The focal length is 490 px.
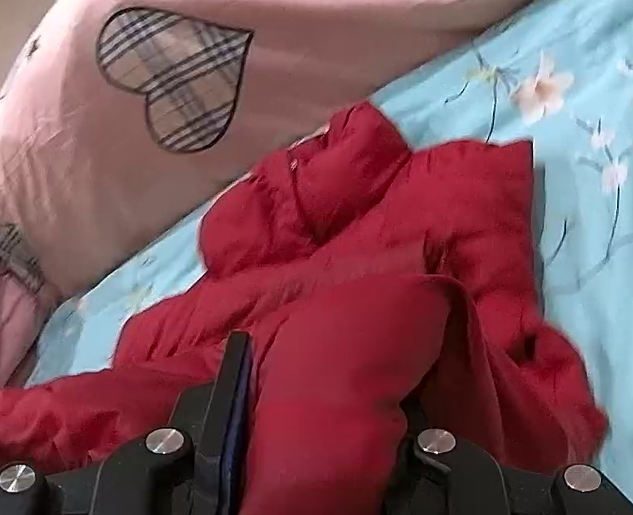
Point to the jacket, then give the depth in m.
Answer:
(363, 248), 0.357 m

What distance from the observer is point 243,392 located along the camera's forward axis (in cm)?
9.8

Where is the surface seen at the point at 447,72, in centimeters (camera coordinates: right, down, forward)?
(14.2, -19.5, 49.1)

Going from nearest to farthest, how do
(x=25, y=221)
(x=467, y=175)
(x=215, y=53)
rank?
(x=467, y=175) → (x=215, y=53) → (x=25, y=221)

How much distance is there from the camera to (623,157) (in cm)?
31.1

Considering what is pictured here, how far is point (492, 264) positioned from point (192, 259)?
0.469m

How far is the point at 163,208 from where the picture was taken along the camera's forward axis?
0.713m

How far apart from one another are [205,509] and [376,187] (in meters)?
0.366

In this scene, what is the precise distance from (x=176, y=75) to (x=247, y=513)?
0.575 metres

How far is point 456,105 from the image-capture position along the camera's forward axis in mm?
461

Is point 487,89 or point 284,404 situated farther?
point 487,89

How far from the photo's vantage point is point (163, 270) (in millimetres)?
712

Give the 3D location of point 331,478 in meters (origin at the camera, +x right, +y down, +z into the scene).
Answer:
(0.003, 0.036, 0.075)

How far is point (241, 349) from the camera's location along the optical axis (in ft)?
0.359

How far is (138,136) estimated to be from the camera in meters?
0.619

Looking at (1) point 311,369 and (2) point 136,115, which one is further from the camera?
(2) point 136,115

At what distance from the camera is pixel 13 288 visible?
0.884 meters

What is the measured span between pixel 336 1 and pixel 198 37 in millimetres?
168
